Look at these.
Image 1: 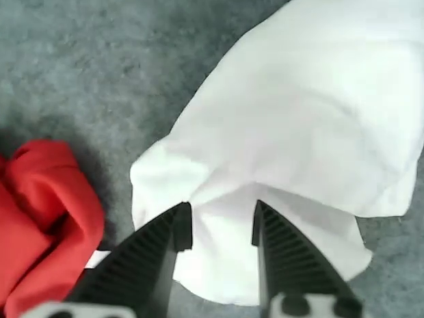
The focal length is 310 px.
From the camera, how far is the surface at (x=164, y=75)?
19.5 cm

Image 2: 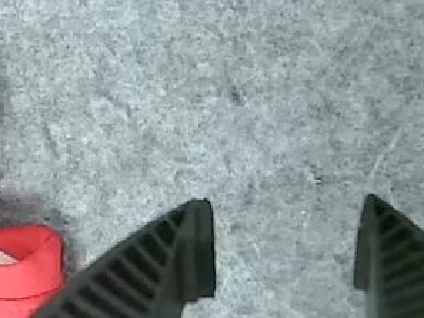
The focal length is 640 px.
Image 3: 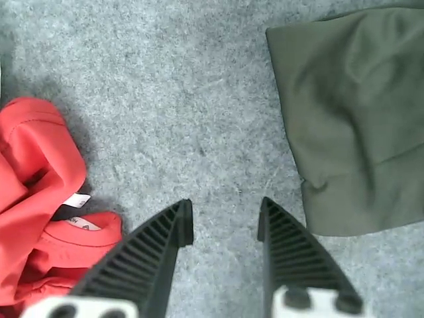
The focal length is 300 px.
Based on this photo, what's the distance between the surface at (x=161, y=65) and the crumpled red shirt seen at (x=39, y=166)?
11.5 cm

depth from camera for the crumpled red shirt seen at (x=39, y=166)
21.6 cm

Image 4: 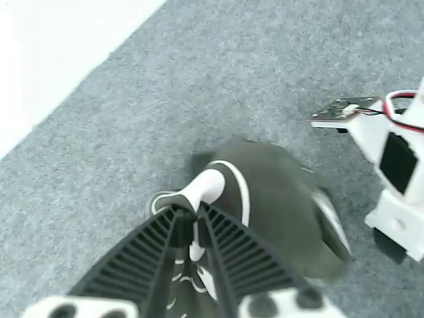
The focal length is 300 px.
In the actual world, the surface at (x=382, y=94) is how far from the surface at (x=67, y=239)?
40.1 cm

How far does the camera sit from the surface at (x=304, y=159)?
33.8 cm

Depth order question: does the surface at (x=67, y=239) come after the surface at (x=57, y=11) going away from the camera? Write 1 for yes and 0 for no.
0

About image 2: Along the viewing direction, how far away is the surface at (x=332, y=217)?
24.4 cm

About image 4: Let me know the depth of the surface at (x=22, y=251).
33.1 cm

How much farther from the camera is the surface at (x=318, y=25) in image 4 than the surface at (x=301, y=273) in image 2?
17.2 cm

